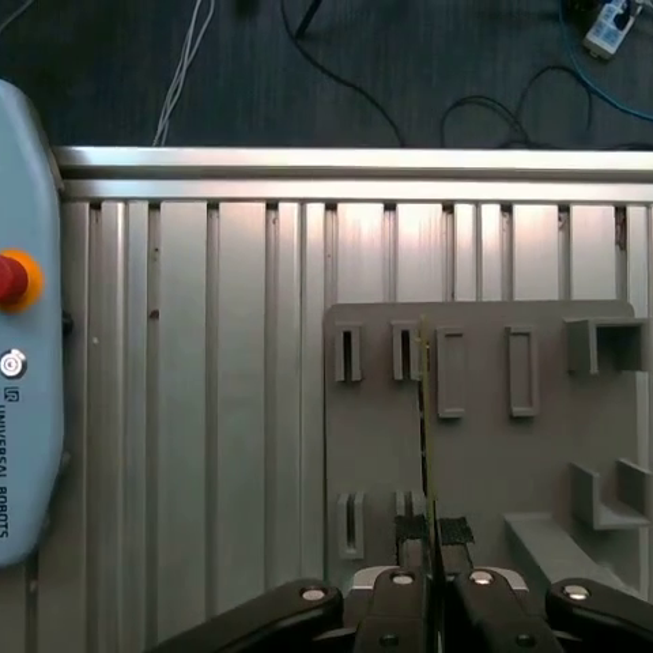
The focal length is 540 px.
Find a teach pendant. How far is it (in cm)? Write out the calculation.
Pixel: (11, 339)
Edge pixels: (19, 91), (19, 562)
Apparent span = 562 - 91 = 471 px
Real span ≈ 28.6 cm
Distance = focal length * real span / apparent span = 540 * 28.6 / 471 = 32.8 cm
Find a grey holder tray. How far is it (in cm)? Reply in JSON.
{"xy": [535, 449], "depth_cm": 35.8}
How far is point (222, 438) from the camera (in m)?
0.359
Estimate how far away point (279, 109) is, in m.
1.211
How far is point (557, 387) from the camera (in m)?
0.359
